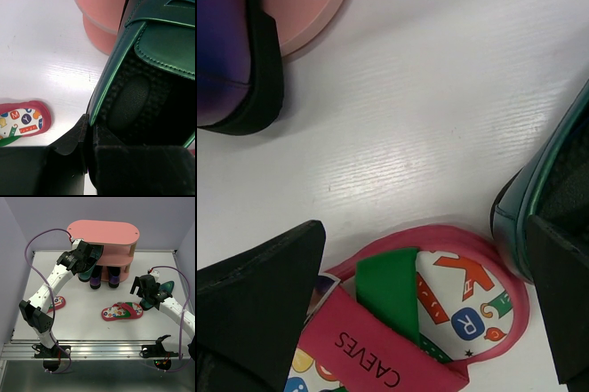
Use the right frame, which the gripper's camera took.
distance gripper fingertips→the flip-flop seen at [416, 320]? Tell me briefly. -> It measures 10.4 cm.
